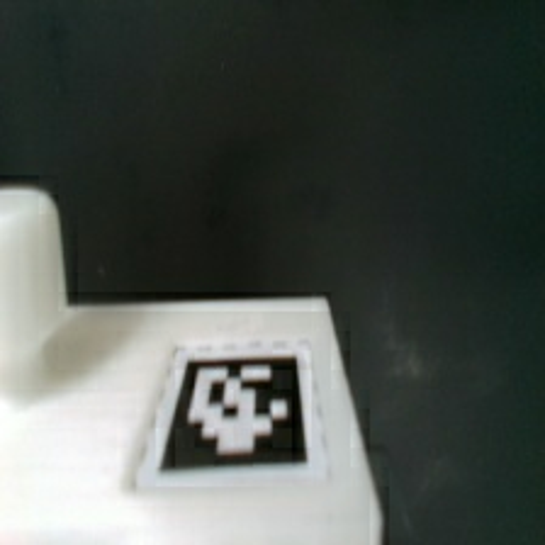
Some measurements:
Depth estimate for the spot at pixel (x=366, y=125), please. It's 12.1 cm away.
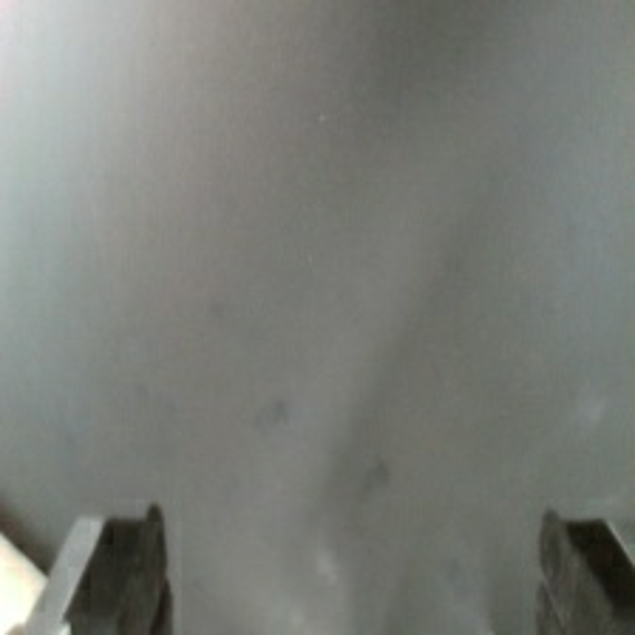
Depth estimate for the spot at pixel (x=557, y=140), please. It's 12.5 cm away.
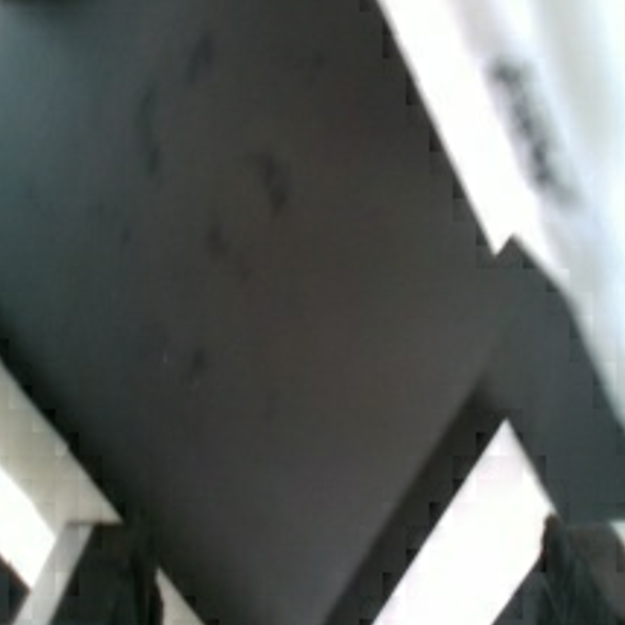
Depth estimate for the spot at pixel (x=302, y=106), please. It's 19.7 cm away.
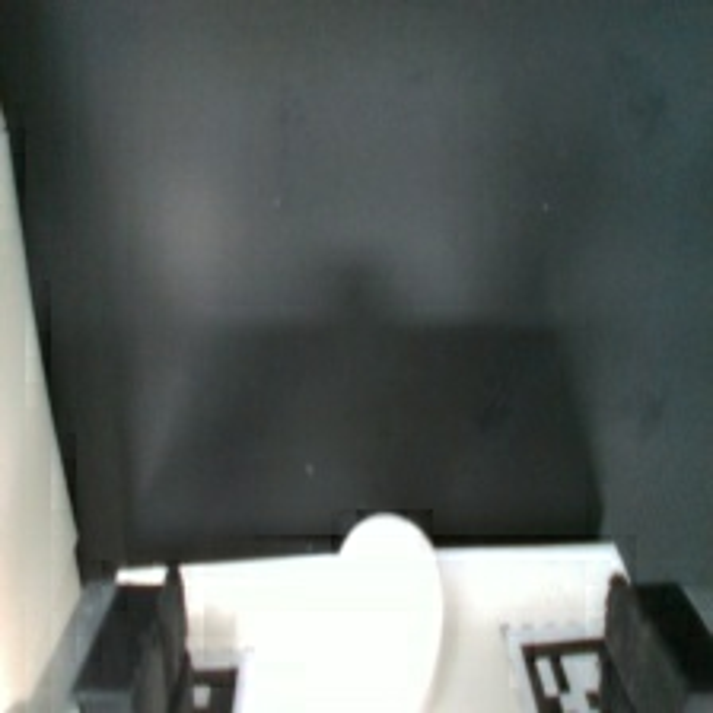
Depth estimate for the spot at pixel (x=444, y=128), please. It's 9.0 cm away.
